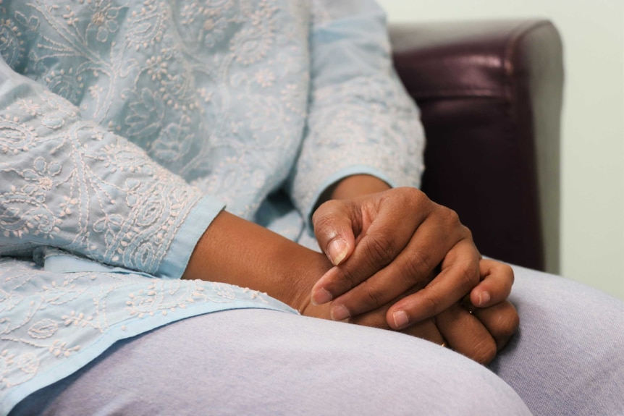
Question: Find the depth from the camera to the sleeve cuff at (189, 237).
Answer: 78.1 centimetres

